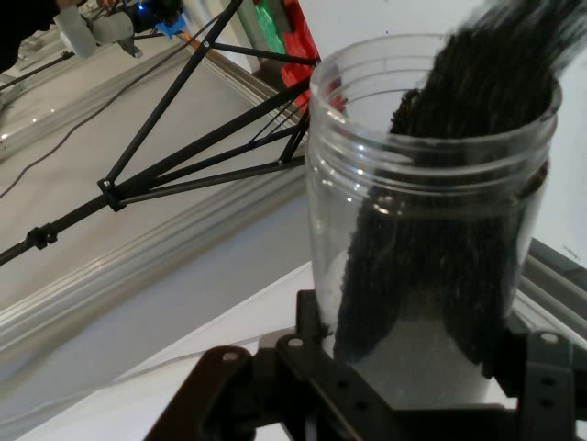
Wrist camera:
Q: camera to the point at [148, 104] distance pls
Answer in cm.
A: 221.6
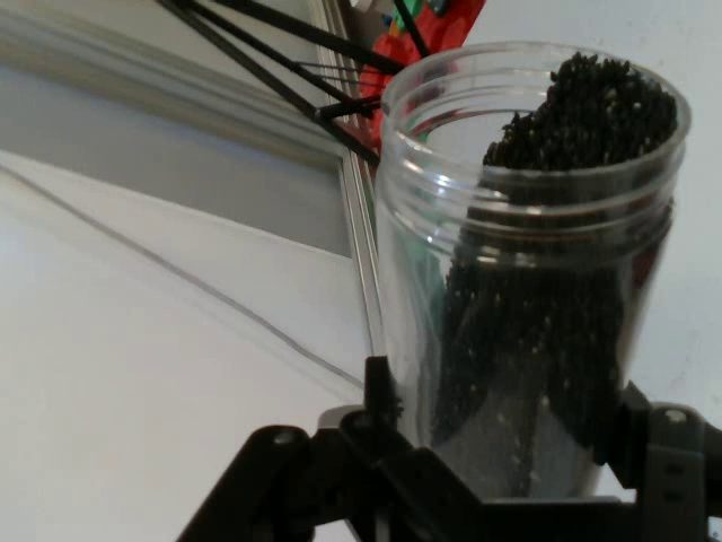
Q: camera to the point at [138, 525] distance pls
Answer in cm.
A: 60.2
